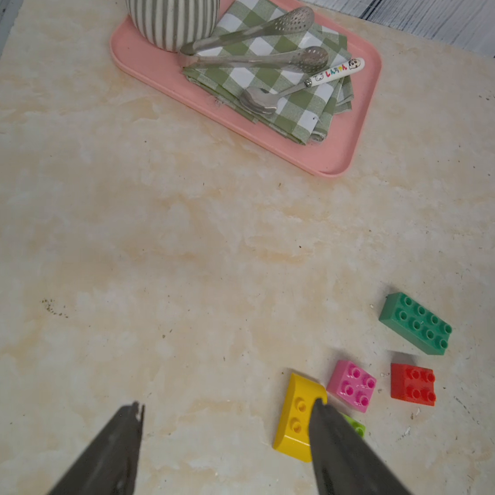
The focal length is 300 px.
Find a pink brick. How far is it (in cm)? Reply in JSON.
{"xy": [351, 383], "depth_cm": 27.0}
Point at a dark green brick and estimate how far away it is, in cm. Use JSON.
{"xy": [407, 317], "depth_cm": 29.1}
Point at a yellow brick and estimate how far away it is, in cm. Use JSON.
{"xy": [303, 391], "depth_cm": 26.3}
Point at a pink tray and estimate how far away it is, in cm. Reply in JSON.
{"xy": [151, 64], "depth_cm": 33.2}
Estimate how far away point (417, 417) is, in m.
0.289
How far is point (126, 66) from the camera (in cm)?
32.1
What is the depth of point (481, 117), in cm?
41.2
